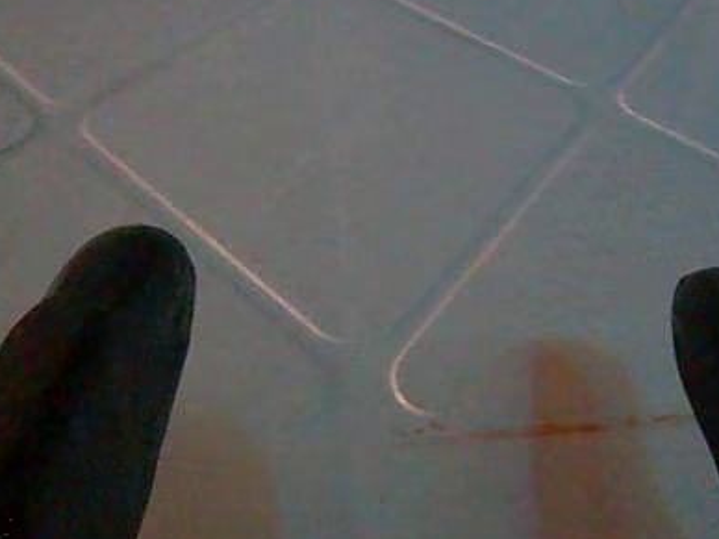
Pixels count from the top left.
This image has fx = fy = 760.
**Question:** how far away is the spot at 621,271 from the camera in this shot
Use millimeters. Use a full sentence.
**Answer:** The spot at 621,271 appears at a camera distance of 152 mm.

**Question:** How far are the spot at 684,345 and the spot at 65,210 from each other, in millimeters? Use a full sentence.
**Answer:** The distance separating the spot at 684,345 and the spot at 65,210 is roughly 129 mm.

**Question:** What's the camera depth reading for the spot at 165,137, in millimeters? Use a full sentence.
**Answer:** The distance between the lens and the spot at 165,137 is 184 mm.

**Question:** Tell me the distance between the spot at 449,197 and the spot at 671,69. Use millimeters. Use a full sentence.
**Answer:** The direct distance between the spot at 449,197 and the spot at 671,69 works out to 87 mm.

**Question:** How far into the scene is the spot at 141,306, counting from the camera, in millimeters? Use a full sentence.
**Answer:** The z-distance from the camera to the spot at 141,306 is 82 mm.

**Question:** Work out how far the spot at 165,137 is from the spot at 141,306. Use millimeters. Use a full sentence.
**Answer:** The distance from the spot at 165,137 to the spot at 141,306 is 111 mm.

